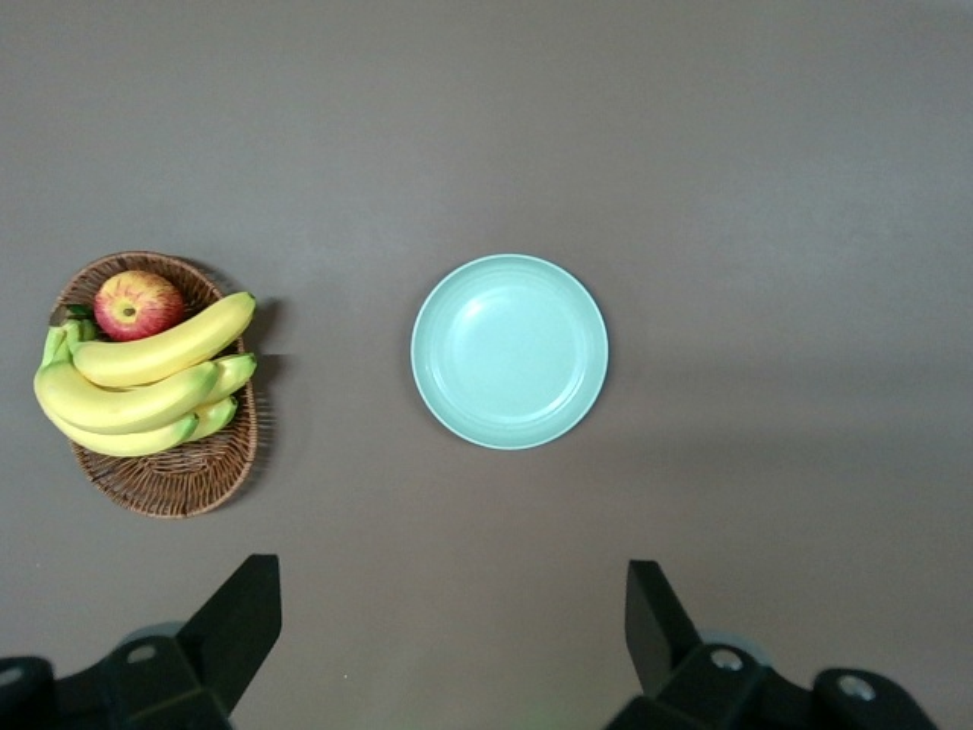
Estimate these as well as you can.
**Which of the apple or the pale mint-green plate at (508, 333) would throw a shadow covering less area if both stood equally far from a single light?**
The apple

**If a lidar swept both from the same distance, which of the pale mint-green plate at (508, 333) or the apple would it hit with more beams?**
The pale mint-green plate

